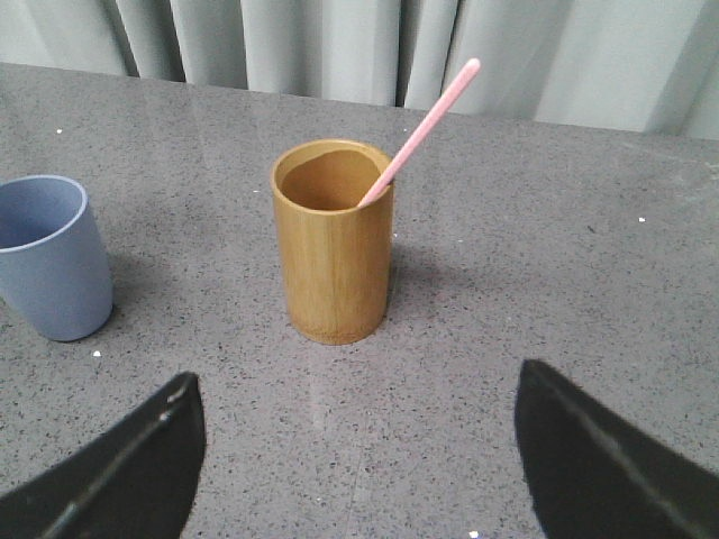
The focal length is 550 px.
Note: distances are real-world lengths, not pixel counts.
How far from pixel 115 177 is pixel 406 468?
1.337ft

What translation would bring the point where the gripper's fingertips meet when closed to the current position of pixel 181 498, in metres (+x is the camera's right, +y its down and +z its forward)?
(-0.035, 0.012, -0.015)

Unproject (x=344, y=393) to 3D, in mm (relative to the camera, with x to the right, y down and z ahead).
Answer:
(-8, 95, 383)

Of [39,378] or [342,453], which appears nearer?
[342,453]

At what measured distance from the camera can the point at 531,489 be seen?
108 millimetres

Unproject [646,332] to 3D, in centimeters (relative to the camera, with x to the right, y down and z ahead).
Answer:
(22.2, 5.9, 42.7)

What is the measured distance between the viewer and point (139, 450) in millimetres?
85

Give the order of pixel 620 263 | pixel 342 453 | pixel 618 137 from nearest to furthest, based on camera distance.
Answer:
pixel 342 453, pixel 620 263, pixel 618 137

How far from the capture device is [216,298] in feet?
1.463

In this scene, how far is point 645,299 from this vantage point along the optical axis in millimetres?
453

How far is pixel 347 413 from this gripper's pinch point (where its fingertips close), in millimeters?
266

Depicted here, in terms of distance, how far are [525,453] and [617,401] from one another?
315 millimetres

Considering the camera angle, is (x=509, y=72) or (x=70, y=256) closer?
(x=70, y=256)

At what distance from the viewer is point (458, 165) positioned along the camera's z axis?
588mm

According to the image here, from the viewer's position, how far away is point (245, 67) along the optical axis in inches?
28.44

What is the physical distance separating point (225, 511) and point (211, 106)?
1.591 feet

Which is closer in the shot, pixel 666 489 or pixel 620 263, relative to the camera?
pixel 666 489

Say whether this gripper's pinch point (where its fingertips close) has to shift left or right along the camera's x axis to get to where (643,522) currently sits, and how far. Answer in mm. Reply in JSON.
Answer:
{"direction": "right", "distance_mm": 33}

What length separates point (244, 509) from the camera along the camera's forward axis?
1.071 ft

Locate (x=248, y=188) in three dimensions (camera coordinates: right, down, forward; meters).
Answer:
(-0.107, -0.068, 0.554)

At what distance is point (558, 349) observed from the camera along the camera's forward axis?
1.359 feet

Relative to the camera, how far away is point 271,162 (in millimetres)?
586

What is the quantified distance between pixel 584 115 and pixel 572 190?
15.8cm

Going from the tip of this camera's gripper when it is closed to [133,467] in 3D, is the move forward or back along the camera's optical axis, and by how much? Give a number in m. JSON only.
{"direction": "back", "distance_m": 0.034}

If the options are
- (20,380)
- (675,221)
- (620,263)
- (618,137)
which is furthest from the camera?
(618,137)

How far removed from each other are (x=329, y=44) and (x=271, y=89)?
0.307 ft
